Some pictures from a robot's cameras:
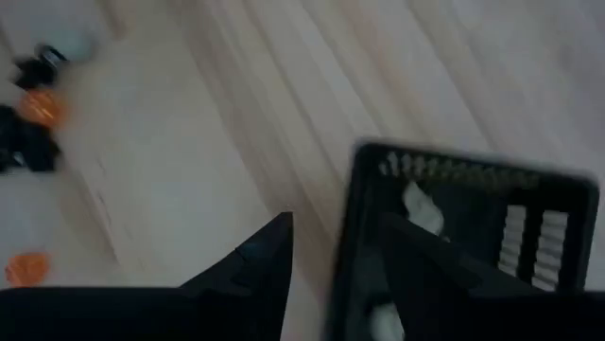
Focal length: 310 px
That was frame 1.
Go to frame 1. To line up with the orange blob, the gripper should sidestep left.
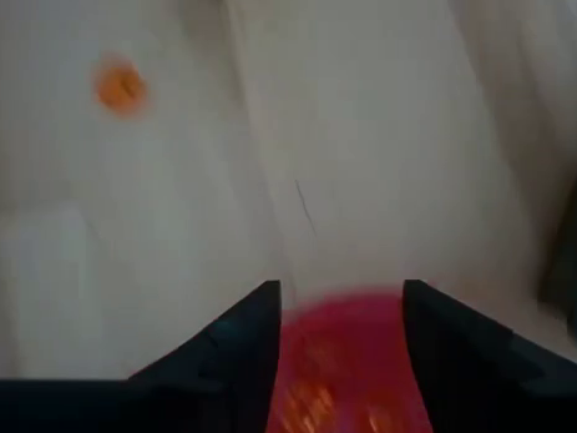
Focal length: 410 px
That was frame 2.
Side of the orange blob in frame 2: left.
